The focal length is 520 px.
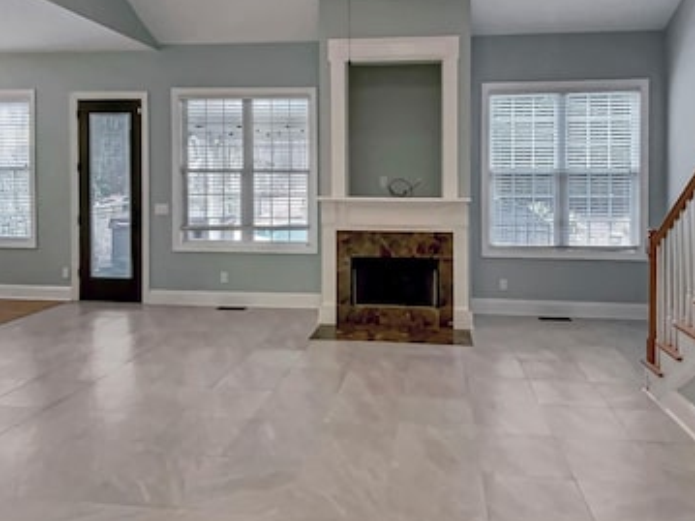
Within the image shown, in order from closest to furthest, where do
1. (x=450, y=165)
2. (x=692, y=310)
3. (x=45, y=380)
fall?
(x=692, y=310), (x=45, y=380), (x=450, y=165)

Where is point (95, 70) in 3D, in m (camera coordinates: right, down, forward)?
(-3.03, -2.32, 6.15)

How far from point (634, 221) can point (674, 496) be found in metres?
3.80

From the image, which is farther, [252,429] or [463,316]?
[463,316]

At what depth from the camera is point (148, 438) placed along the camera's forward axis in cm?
303

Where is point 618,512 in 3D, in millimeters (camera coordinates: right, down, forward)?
(1167, 1062, 2289)

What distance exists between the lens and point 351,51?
497cm

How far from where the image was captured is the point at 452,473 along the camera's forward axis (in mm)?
2618

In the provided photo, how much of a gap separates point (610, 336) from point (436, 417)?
2.60 m

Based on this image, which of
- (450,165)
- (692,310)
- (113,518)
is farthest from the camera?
(450,165)

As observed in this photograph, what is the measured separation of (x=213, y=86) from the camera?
6001 millimetres

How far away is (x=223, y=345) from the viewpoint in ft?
15.5

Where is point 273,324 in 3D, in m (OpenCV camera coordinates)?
(-0.74, 0.62, 5.43)

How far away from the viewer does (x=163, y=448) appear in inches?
115

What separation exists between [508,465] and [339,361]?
185 cm

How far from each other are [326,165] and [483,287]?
7.43 feet

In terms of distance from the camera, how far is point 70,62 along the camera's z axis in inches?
242

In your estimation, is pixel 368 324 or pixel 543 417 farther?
pixel 368 324

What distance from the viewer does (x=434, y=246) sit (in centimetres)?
506

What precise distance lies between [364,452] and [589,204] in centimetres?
409

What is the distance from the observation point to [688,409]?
3.03 metres

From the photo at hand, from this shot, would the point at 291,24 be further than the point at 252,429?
Yes

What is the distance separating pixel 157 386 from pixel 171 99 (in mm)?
3683
